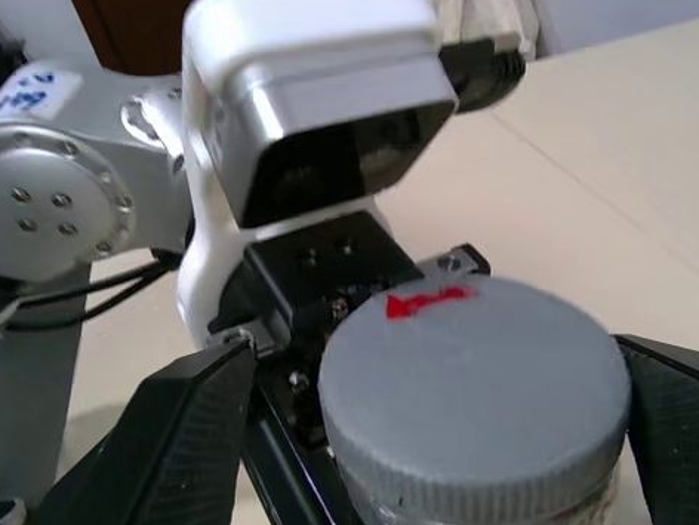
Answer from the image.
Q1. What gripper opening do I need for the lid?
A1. About 4.4cm, judging by the image.

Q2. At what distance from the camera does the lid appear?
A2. It's roughly 8.4cm from the lens.

